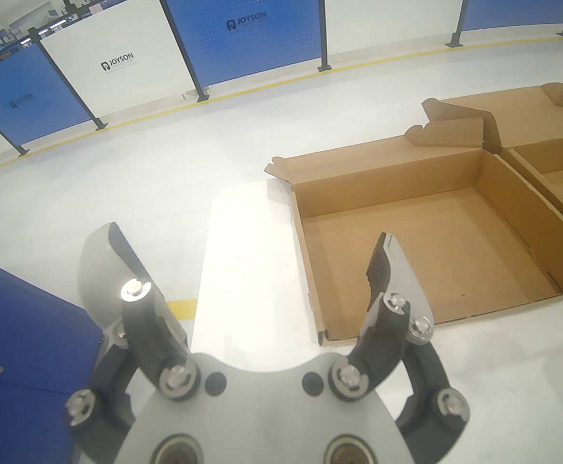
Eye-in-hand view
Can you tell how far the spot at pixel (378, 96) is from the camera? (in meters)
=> about 2.033 meters
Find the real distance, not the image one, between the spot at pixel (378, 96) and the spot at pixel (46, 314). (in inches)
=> about 104.9 inches
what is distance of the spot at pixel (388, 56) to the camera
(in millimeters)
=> about 2528 millimeters
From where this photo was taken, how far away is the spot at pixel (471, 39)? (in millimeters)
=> about 2473 millimeters
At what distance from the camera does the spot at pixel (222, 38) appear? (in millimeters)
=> about 2253 millimeters
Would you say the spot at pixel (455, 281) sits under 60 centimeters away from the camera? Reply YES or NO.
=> YES
